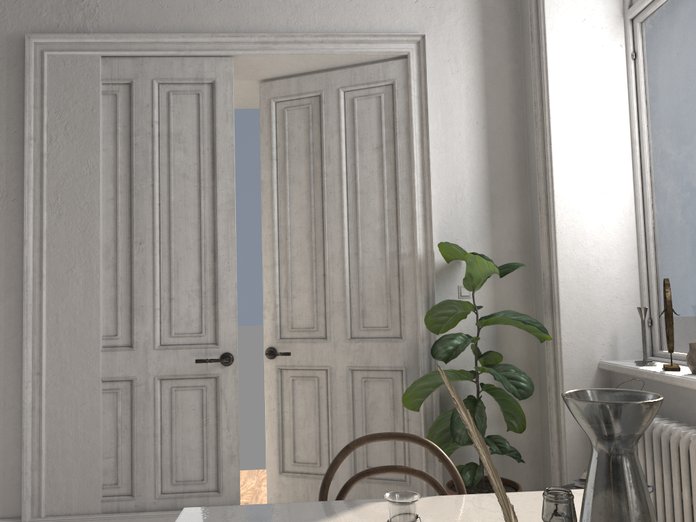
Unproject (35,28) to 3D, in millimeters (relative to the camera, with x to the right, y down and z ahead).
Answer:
(-1864, -1420, 3597)

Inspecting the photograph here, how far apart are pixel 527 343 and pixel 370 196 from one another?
131 cm

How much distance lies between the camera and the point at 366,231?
3.78 metres

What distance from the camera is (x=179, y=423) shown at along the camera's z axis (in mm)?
3531

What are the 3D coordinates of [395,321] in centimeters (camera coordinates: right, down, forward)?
(29, 34, 369)

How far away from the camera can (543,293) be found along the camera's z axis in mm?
3404

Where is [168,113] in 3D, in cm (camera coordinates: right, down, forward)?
(-109, -92, 365)

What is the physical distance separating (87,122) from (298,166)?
129cm

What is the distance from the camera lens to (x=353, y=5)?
12.2 feet

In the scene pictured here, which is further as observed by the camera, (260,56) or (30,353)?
(260,56)

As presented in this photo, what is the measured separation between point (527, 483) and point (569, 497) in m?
3.25

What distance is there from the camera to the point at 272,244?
3.98 meters

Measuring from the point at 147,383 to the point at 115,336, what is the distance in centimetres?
34

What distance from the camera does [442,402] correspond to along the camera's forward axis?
3.59m

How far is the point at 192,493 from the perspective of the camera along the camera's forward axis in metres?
3.50

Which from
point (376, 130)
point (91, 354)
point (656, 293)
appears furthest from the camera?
point (376, 130)

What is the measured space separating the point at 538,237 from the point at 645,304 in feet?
2.24

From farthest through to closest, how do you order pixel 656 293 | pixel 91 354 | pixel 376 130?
pixel 376 130
pixel 91 354
pixel 656 293

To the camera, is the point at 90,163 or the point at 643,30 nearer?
the point at 643,30

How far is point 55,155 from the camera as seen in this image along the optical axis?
3554 millimetres

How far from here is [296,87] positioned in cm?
398

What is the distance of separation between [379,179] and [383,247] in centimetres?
43
